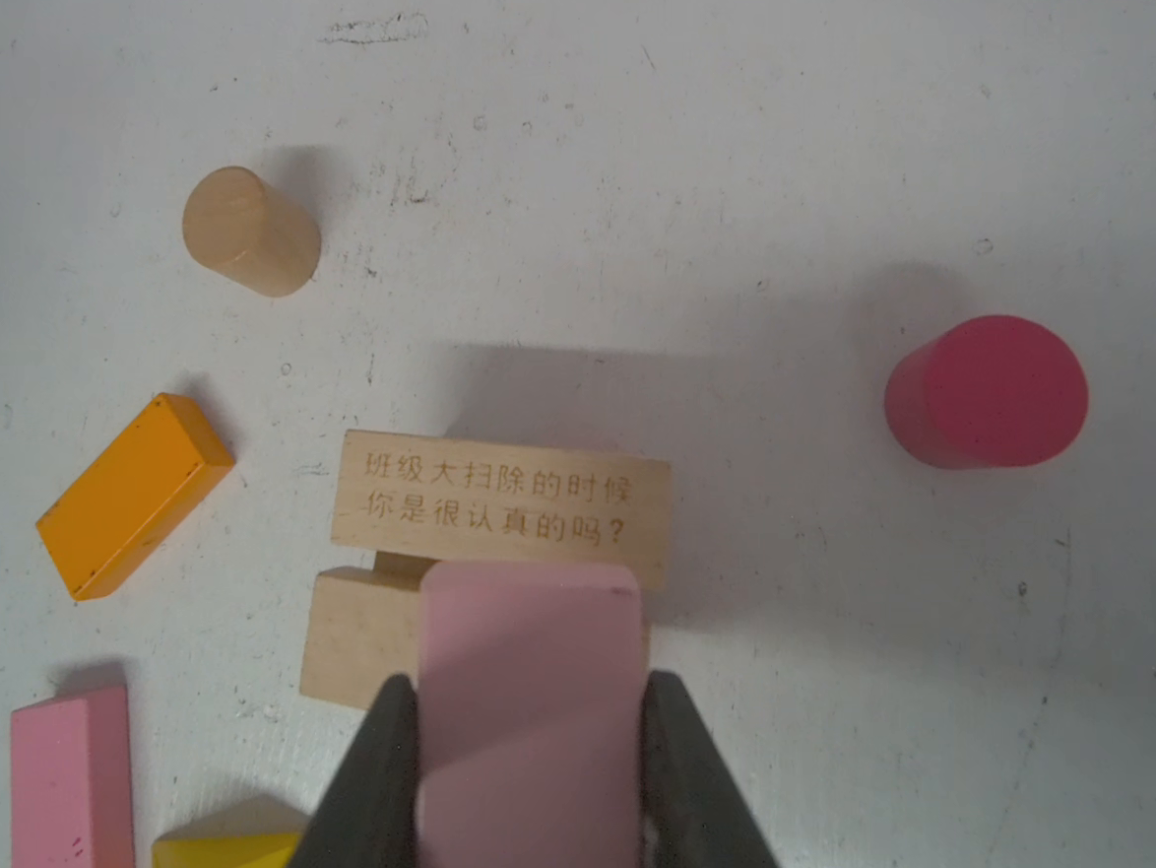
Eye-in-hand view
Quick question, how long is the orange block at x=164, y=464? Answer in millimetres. Best guess, 61 millimetres.
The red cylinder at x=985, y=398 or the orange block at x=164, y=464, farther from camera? The orange block is the more distant one.
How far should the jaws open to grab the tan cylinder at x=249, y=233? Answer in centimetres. I'd say 2.8 centimetres.
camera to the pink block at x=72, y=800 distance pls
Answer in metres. Around 0.182 metres.
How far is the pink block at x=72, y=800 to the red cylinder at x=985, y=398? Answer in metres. It's about 0.249 metres.
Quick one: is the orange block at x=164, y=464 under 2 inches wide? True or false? true
